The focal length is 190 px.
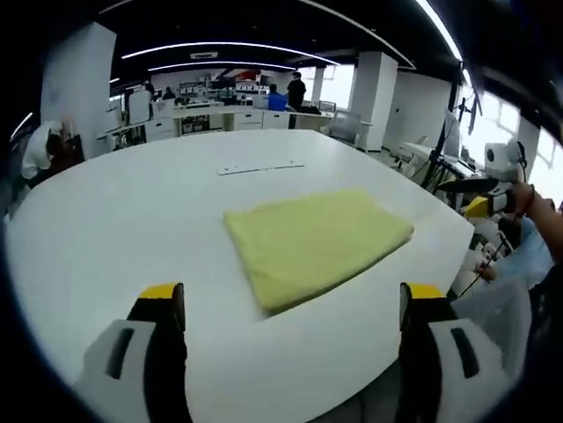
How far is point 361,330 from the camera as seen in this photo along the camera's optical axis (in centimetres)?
19.8

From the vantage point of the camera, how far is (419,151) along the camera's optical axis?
5.708 feet

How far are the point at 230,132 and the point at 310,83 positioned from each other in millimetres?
6167

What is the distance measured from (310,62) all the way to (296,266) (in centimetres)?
727.9

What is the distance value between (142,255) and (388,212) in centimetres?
56.0

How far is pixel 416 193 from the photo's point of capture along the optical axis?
0.590 meters

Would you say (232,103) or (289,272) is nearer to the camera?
(289,272)

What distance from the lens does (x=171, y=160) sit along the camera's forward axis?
0.579m

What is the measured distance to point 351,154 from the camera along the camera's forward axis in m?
0.852

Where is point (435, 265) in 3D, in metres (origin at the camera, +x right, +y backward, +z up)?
(0.316, -0.296, -0.124)

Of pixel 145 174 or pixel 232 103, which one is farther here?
pixel 232 103

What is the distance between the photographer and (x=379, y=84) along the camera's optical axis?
3125mm

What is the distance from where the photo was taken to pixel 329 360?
6.39 inches

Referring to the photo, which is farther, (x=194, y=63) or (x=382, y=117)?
(x=194, y=63)

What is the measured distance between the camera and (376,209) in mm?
445

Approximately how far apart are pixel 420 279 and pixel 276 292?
26.7 cm

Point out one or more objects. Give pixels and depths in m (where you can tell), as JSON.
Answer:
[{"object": "white table", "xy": [123, 211]}, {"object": "folded yellow garment", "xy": [317, 242], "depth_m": 0.327}]

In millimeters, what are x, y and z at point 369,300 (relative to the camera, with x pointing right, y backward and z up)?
(121, -238, -139)
